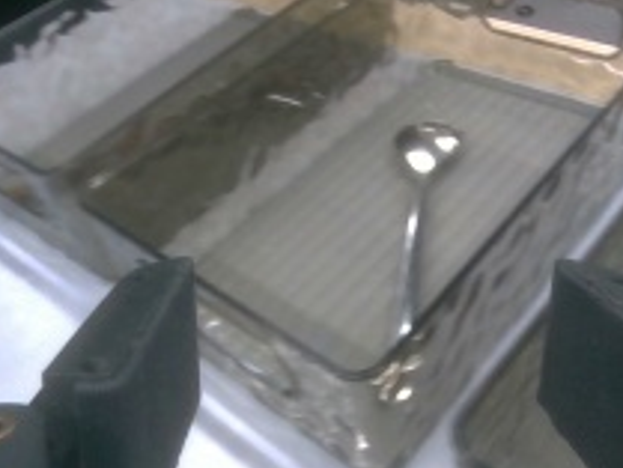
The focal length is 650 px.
<question>How far away from the viewer does pixel (105,394) sit? (in m) Number only.</question>
<answer>0.065</answer>
<question>pixel (4,216) or the spoon at (412,228) nearer to camera</question>
<answer>spoon at (412,228)</answer>
<question>Give me the depth of pixel (153,4). (in m) Number only.</question>
<answer>0.464</answer>
<question>How much distance separates the camera from pixel (7,368)? (in m) Number only.</question>
<answer>0.305</answer>
<question>Would you say pixel (520,225) or pixel (108,31) is farther from the camera?</question>
<answer>pixel (108,31)</answer>
<question>How far is pixel (520,365) from me, looking through this camera? (in m) Number only.</question>
<answer>0.185</answer>
